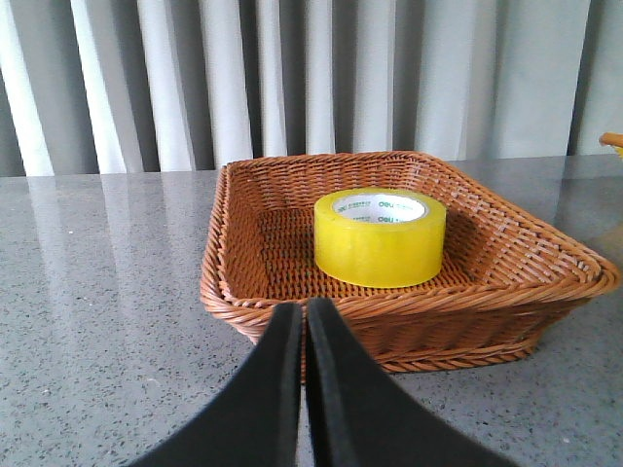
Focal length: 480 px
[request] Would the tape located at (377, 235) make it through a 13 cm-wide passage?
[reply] yep
